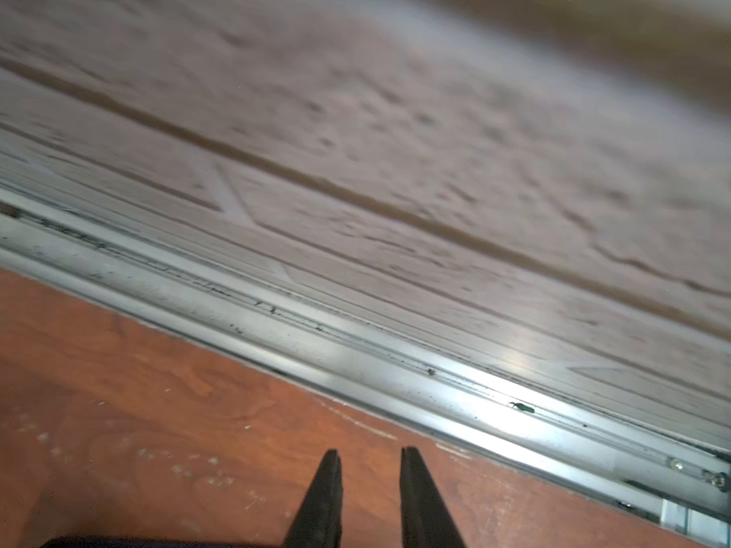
What depth would a depth sensor at the camera report for the spot at pixel (264, 255)?
a) 17.3 centimetres
b) 8.2 centimetres
Answer: a
Estimate the distance from the camera to the spot at pixel (104, 235).
a) 15.2 centimetres
b) 27.5 centimetres
Answer: b
So how far away from us is the wall at (429, 165) in this picture?
a) 5.7 centimetres
b) 3.0 centimetres
Answer: a
Pick the farther one: the spot at pixel (667, 361) or the spot at pixel (82, 340).
a) the spot at pixel (667, 361)
b) the spot at pixel (82, 340)
Answer: b
Which is nearer to us in this shot, the spot at pixel (390, 510) or the spot at pixel (194, 92)?
a) the spot at pixel (390, 510)
b) the spot at pixel (194, 92)
Answer: b
